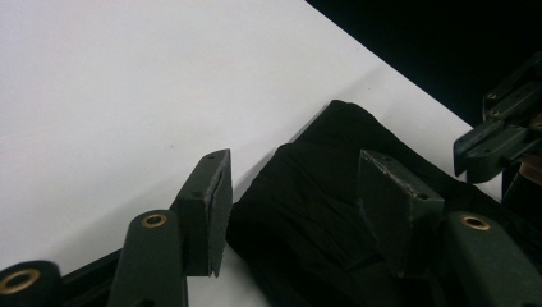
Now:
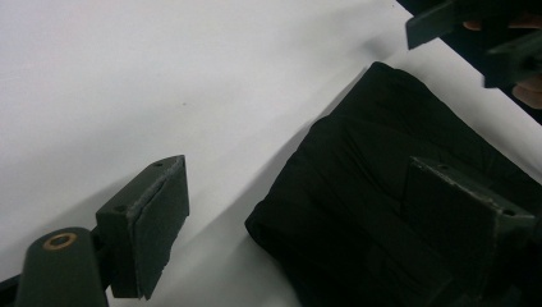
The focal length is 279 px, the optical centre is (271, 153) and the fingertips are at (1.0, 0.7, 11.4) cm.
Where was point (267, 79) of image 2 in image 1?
[240, 121]
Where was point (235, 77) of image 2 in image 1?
[214, 121]
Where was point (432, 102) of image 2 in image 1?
[378, 129]
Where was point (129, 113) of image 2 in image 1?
[128, 156]
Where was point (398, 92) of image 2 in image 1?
[349, 123]
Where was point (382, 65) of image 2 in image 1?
[338, 102]
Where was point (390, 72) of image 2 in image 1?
[344, 107]
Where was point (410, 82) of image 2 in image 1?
[360, 114]
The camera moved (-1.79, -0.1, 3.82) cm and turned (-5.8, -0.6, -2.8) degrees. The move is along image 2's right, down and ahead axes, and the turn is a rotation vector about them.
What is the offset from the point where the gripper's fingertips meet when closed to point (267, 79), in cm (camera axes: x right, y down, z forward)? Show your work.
In image 1: (240, 121)
Lens distortion: small
Without the rotation = (240, 121) rotated by (5.8, 0.6, 2.8) degrees = (245, 91)
Shift in x = 245 - 267 = -22 px
Pixels from centre = 245 - 271 = -26 px
Depth = (focal length * move right - pixels from centre * move ahead) / shift = (279 * (-1.79) - (-26) * 3.82) / (-22) = (-499.41 - (-99.32)) / (-22) = -400.09 / (-22) = 18.2 cm
Right of the camera = (x - centre x) * depth / focal length = (267 - 271) * 18.2 / 279 = -0.3 cm
Down from the camera = (y - centre y) * depth / focal length = (79 - 153) * 18.2 / 279 = -4.8 cm
From the fingertips = (right, down, depth) - fingertips = (-0.3, -4.8, 18.2) - (1.0, 0.7, 11.4) = (-1.3, -5.5, 6.8) cm
Is that point where the fingertips would close? no
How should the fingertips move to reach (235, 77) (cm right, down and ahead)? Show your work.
In image 1: (214, 121)
Lens distortion: small
Without the rotation = (214, 121) rotated by (5.8, 0.6, 2.8) degrees = (218, 89)
Shift in x = 218 - 235 = -17 px
Pixels from centre = 218 - 271 = -53 px
Depth = (focal length * move right - pixels from centre * move ahead) / shift = (279 * (-1.79) - (-53) * 3.82) / (-17) = (-499.41 - (-202.46)) / (-17) = -296.95 / (-17) = 17.5 cm
Right of the camera = (x - centre x) * depth / focal length = (235 - 271) * 17.5 / 279 = -2.3 cm
Down from the camera = (y - centre y) * depth / focal length = (77 - 153) * 17.5 / 279 = -4.8 cm
From the fingertips = (right, down, depth) - fingertips = (-2.3, -4.8, 17.5) - (1.0, 0.7, 11.4) = (-3.3, -5.5, 6.1) cm
Is that point where the fingertips would close? no
